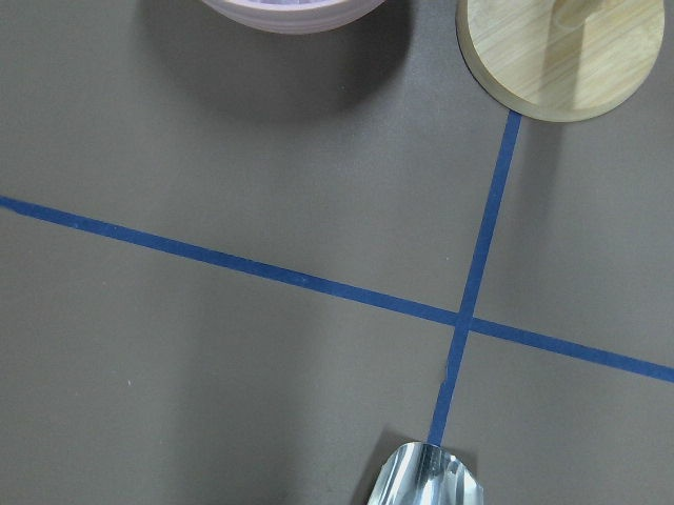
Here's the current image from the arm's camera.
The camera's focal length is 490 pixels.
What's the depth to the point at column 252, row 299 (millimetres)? Approx. 350 millimetres.
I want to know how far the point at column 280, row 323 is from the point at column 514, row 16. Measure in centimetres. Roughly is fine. Approx. 28 centimetres.
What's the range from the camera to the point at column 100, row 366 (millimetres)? Approx. 347 millimetres.
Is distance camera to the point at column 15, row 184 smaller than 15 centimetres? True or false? False.
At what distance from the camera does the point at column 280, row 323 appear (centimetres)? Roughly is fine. Approx. 35 centimetres.
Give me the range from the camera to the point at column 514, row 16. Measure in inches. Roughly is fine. Approx. 14 inches.
